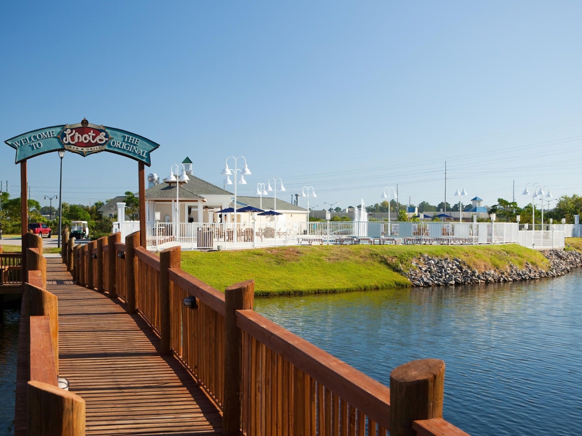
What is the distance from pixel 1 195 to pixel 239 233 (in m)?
45.6

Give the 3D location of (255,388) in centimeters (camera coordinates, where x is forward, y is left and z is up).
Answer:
(428, 28, -134)

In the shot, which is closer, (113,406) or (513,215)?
(113,406)

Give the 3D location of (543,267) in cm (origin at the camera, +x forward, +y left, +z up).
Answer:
(3761, -1716, -341)

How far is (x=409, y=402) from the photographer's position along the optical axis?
84.9 inches

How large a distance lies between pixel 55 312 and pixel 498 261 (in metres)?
34.8

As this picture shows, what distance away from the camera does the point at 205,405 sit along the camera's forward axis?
5.19m

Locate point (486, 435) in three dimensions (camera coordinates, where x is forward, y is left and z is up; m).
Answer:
(9.69, -3.43, -3.82)

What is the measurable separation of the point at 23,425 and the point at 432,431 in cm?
297

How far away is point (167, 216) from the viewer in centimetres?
3681

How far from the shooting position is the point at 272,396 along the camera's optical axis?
3943 millimetres

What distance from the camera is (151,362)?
6.56 meters

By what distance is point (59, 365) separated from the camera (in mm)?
6258

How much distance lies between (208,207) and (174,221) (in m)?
11.4

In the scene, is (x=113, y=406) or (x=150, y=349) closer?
(x=113, y=406)

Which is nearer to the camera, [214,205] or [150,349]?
[150,349]

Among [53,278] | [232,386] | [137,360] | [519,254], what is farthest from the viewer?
[519,254]

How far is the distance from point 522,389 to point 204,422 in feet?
31.7

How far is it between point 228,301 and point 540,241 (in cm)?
4578

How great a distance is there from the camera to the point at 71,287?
44.2 ft

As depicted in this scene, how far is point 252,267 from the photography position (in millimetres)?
27336

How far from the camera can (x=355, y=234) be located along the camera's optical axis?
1582 inches

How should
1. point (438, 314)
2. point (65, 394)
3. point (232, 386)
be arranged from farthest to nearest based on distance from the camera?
1. point (438, 314)
2. point (232, 386)
3. point (65, 394)
